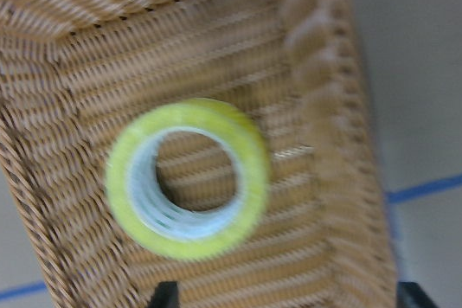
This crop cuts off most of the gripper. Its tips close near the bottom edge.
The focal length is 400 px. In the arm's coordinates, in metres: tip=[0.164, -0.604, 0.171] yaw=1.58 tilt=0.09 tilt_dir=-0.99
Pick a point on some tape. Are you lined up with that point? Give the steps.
Tape: pixel (168, 229)
Spot straight below the gripper: (287, 190)
Error right in the image ≈ -0.083 m
Error up in the image ≈ -0.016 m
Image right, in the arm's axes = (cos(yaw), sin(yaw)) = (cos(1.58), sin(1.58)) = (-0.009, 1.000)
Image up, in the arm's axes = (-sin(yaw), cos(yaw)) = (-1.000, -0.009)
Move = error right × image right + error up × image up = -0.083 × (-0.009, 1.000) + (-0.016) × (-1.000, -0.009) = (0.017, -0.083) m
Goal = tip + move = (0.164, -0.604) + (0.017, -0.083) = (0.181, -0.687) m
Distance to move = √(0.017² + (-0.083)²) = 0.085 m
Lined up (within 0.02 m)? 0.085 ≥ 0.02, so no
